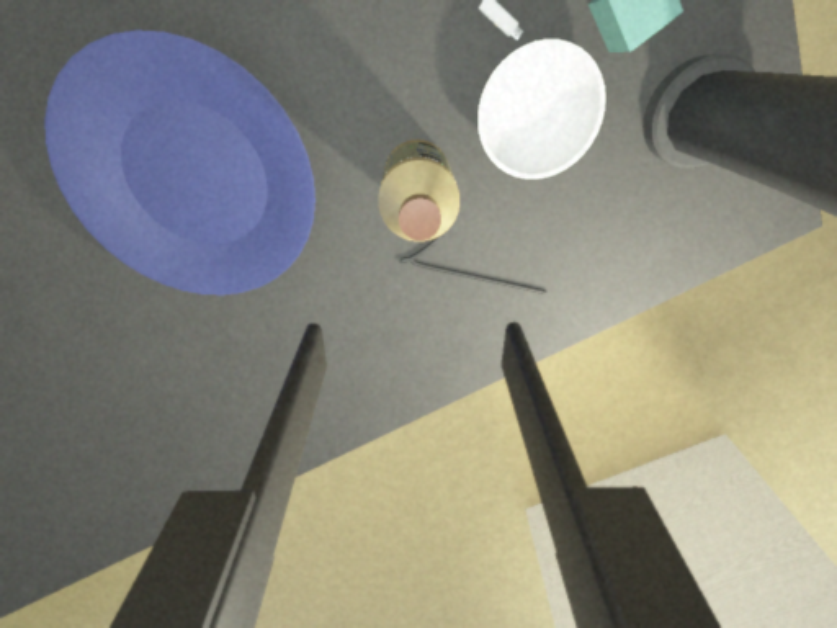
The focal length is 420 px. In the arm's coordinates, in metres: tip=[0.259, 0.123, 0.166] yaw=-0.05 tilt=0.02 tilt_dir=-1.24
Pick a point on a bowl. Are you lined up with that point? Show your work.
Bowl: pixel (541, 108)
Where the gripper would land: (412, 223)
Offset right in the picture ≈ 0.117 m
Offset up in the picture ≈ 0.060 m
Picture right, in the arm's axes = (cos(yaw), sin(yaw)) = (cos(-0.05), sin(-0.05)) = (0.999, -0.050)
Picture up, in the arm's axes = (-sin(yaw), cos(yaw)) = (0.050, 0.999)
Move = offset right · picture right + offset up · picture up = 0.117 · (0.999, -0.050) + 0.060 · (0.050, 0.999) = (0.120, 0.054) m
New position = tip + move = (0.259, 0.123) + (0.120, 0.054) = (0.379, 0.177) m
Length of the move = √(0.120² + 0.054²) = 0.132 m
Lined up (within 0.02 m)? 0.132 ≥ 0.02, so no
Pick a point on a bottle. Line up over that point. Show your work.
Bottle: pixel (417, 187)
Where the gripper would land: (412, 223)
Offset right in the picture ≈ 0.004 m
Offset up in the picture ≈ 0.019 m
Picture right, in the arm's axes = (cos(yaw), sin(yaw)) = (cos(-0.05), sin(-0.05)) = (0.999, -0.050)
Picture up, in the arm's axes = (-sin(yaw), cos(yaw)) = (0.050, 0.999)
Move = offset right · picture right + offset up · picture up = 0.004 · (0.999, -0.050) + 0.019 · (0.050, 0.999) = (0.005, 0.019) m
New position = tip + move = (0.259, 0.123) + (0.005, 0.019) = (0.264, 0.142) m
Length of the move = √(0.005² + 0.019²) = 0.01965 m
Lined up already (within 0.02 m)? 0.01965 < 0.02, so yes
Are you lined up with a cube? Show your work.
Cube: pixel (631, 20)
Where the gripper would land: (412, 223)
Offset right in the picture ≈ 0.164 m
Offset up in the picture ≈ 0.122 m
Picture right, in the arm's axes = (cos(yaw), sin(yaw)) = (cos(-0.05), sin(-0.05)) = (0.999, -0.050)
Picture up, in the arm's axes = (-sin(yaw), cos(yaw)) = (0.050, 0.999)
Move = offset right · picture right + offset up · picture up = 0.164 · (0.999, -0.050) + 0.122 · (0.050, 0.999) = (0.170, 0.114) m
New position = tip + move = (0.259, 0.123) + (0.170, 0.114) = (0.429, 0.237) m
Length of the move = √(0.170² + 0.114²) = 0.205 m
Lined up (within 0.02 m)? 0.205 ≥ 0.02, so no
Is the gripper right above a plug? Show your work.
Plug: pixel (501, 18)
Where the gripper would land: (412, 223)
Offset right in the picture ≈ 0.073 m
Offset up in the picture ≈ 0.125 m
Picture right, in the arm's axes = (cos(yaw), sin(yaw)) = (cos(-0.05), sin(-0.05)) = (0.999, -0.050)
Picture up, in the arm's axes = (-sin(yaw), cos(yaw)) = (0.050, 0.999)
Move = offset right · picture right + offset up · picture up = 0.073 · (0.999, -0.050) + 0.125 · (0.050, 0.999) = (0.079, 0.121) m
New position = tip + move = (0.259, 0.123) + (0.079, 0.121) = (0.338, 0.244) m
Length of the move = √(0.079² + 0.121²) = 0.145 m
Lined up (within 0.02 m)? 0.145 ≥ 0.02, so no
